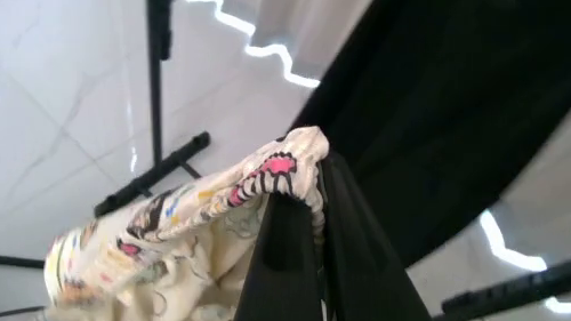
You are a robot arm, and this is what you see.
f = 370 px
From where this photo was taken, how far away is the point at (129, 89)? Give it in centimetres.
117.2
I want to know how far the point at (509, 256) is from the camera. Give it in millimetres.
1155
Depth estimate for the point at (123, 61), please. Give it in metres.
1.215
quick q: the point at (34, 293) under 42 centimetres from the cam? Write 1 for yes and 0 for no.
0
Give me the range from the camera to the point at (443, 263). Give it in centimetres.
112.8
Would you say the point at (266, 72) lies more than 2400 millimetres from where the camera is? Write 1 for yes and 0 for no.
0
